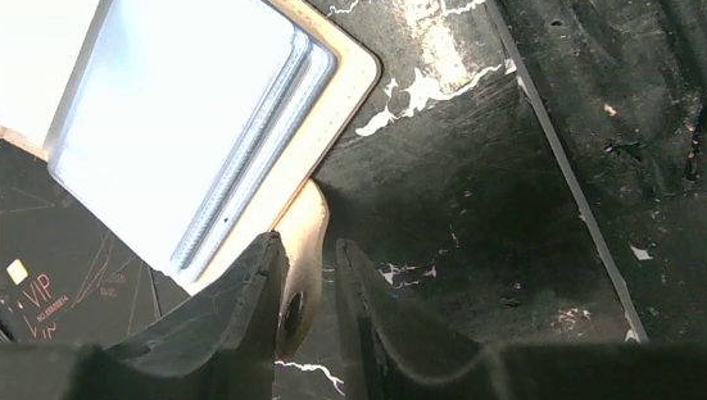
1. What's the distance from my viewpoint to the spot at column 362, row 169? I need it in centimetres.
around 15.8 centimetres
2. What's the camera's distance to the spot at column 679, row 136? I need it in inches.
around 5.4 inches
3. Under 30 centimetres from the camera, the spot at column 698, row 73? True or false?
true
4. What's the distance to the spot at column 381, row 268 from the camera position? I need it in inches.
around 6.5 inches
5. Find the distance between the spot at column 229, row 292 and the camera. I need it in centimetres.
around 10.1 centimetres
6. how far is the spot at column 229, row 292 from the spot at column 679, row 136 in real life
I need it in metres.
around 0.112 metres
